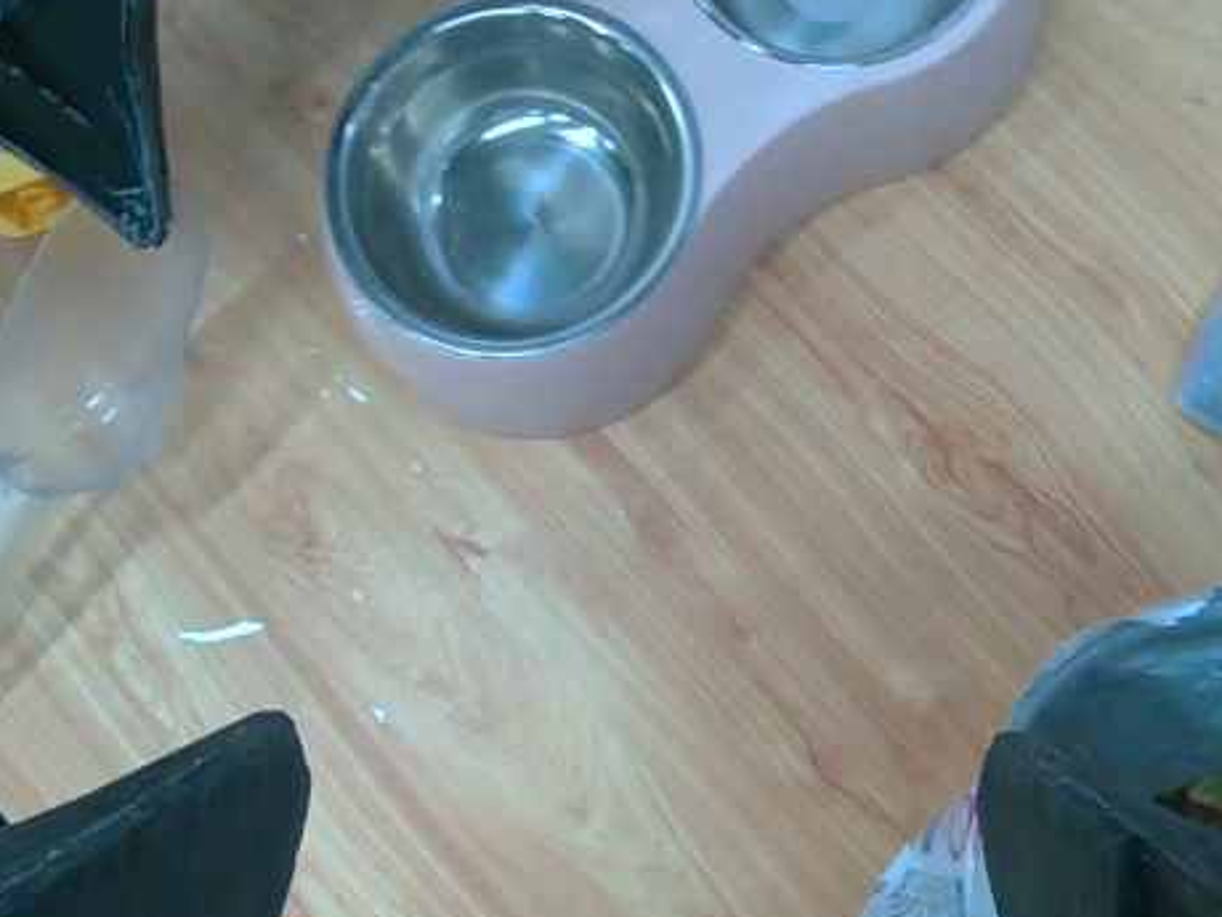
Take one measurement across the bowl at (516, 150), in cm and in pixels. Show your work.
Actual size ≈ 13.2 cm
Edges: (328, 176), (697, 176)
Apparent size = 697 - 328 = 369 px
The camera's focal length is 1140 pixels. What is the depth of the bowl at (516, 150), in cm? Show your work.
Distance from the camera = focal length * actual size / apparent size = 1140 * 13.2 / 369 = 40.8 cm
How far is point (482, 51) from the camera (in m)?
0.42
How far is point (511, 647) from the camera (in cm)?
43.7
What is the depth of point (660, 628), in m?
0.43
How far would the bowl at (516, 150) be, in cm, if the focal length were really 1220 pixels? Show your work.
Distance from the camera = focal length * actual size / apparent size = 1220 * 13.2 / 369 = 43.6 cm
